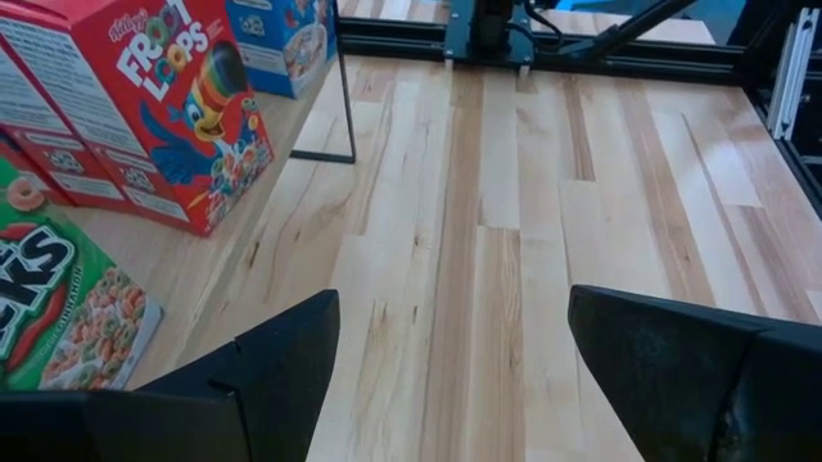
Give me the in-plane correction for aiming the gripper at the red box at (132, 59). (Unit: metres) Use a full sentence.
For the TCP to aim directly at the red box at (132, 59), the required in-plane correction is 0.120 metres left and 0.065 metres up.
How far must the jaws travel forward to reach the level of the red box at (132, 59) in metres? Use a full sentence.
The gripper's remaining advance to be level with the red box at (132, 59) is 0.076 metres.
